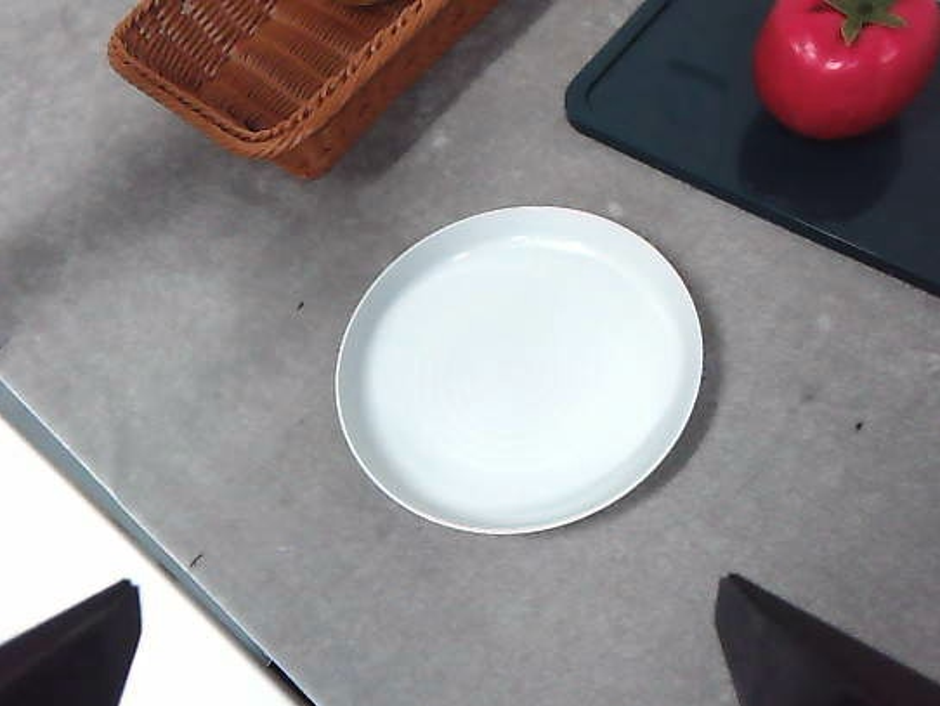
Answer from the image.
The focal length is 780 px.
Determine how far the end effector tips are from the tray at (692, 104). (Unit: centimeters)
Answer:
approximately 41.2 cm
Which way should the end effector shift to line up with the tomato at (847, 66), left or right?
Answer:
right
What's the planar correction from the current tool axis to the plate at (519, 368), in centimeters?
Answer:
right: 4.7 cm and down: 5.3 cm
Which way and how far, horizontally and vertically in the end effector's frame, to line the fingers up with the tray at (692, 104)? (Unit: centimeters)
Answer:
right: 15.0 cm and up: 7.4 cm
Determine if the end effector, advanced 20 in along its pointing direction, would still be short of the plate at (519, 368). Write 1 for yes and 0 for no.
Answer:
0
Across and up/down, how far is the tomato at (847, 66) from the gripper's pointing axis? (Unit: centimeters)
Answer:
right: 19.4 cm and up: 9.1 cm
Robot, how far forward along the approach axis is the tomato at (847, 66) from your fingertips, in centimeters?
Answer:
approximately 29.3 cm
